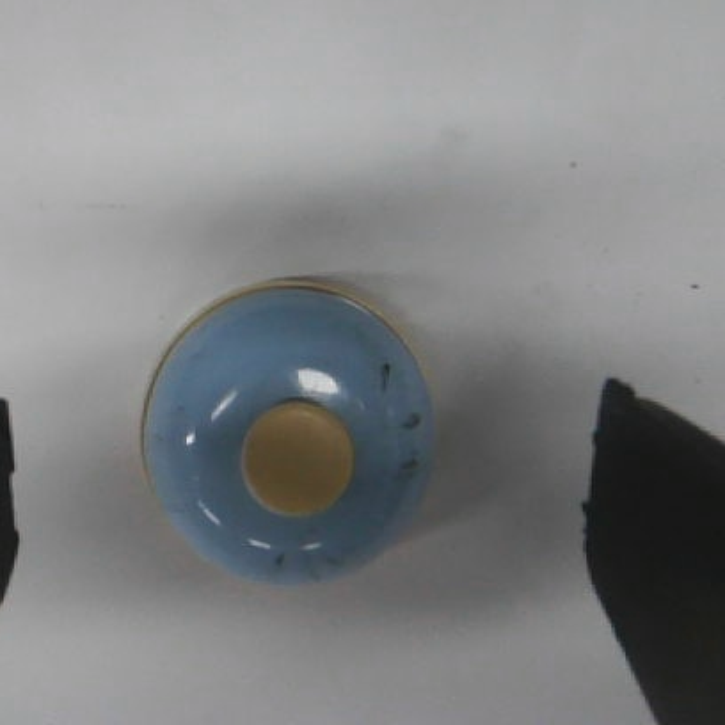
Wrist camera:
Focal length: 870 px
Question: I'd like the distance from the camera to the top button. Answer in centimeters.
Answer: 15.5

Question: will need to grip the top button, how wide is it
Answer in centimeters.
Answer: 2.0

